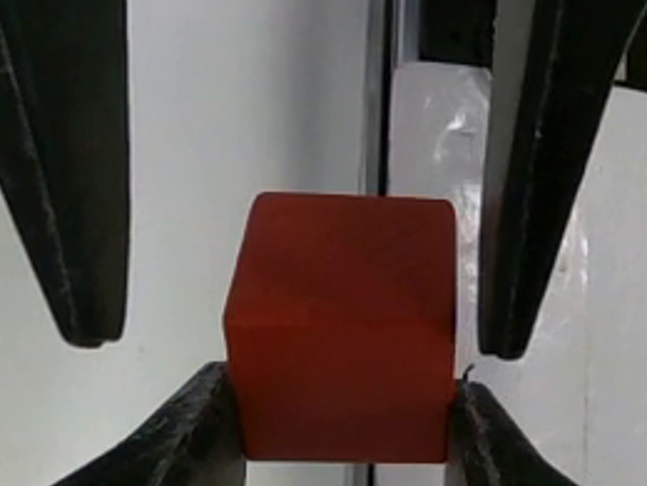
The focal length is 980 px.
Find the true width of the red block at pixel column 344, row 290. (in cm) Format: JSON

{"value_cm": 3.0}

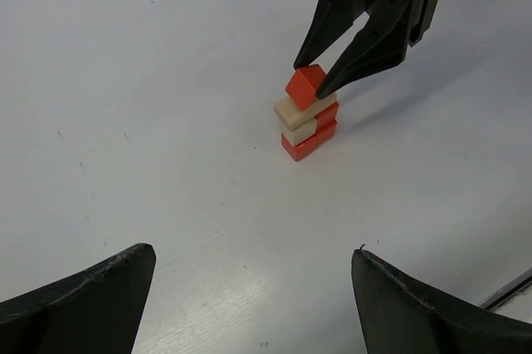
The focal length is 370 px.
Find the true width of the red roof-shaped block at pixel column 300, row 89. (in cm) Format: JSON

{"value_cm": 3.8}

